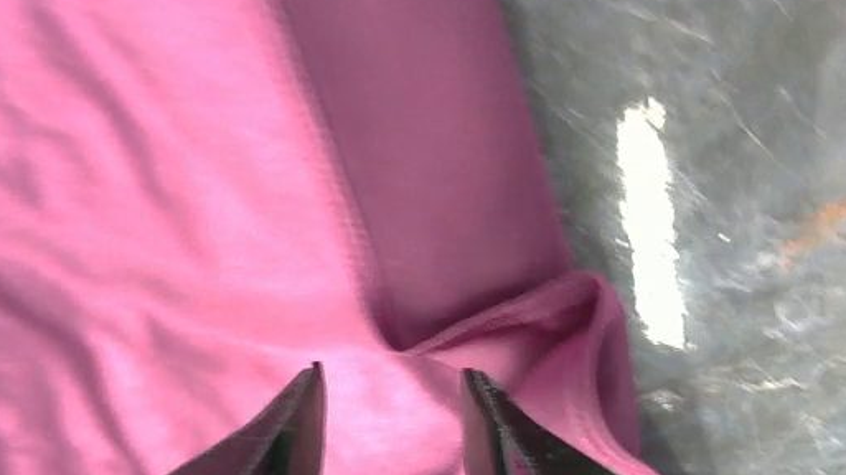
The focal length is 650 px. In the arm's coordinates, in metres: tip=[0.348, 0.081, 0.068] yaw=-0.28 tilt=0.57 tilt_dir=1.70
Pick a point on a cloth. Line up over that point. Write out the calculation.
Cloth: pixel (208, 147)
Where the gripper would land: (438, 302)
Gap right in the picture: about -0.072 m
Gap up in the picture: about 0.046 m
Picture right, in the arm's axes = (cos(yaw), sin(yaw)) = (cos(-0.28), sin(-0.28)) = (0.961, -0.276)
Picture up, in the arm's axes = (-sin(yaw), cos(yaw)) = (0.276, 0.961)
Move = gap right * picture right + gap up * picture up = -0.072 * (0.961, -0.276) + 0.046 * (0.276, 0.961) = (-0.056, 0.064) m
Target = tip + move = (0.348, 0.081) + (-0.056, 0.064) = (0.292, 0.145) m
Distance to move = sqrt((-0.056)^2 + 0.064^2) = 0.085 m
Lined up to begin with (within 0.02 m)? 0.085 >= 0.02, so no
